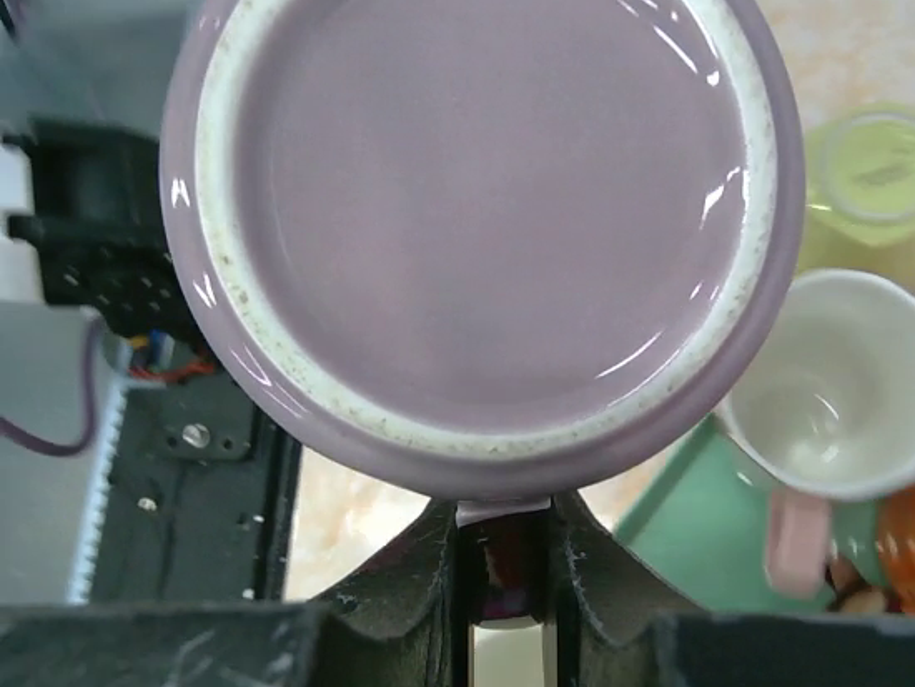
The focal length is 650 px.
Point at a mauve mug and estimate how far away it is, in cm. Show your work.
Position in the image: (486, 223)
Edges: (173, 252), (794, 252)
Span in pixels = 794 - 173 = 621 px
Real span ~ 7.4 cm
Distance = focal length * real span / span in pixels = 650 * 7.4 / 621 = 7.7 cm
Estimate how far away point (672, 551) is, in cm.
33.9
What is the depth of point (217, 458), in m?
0.403
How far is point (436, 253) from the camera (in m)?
0.080
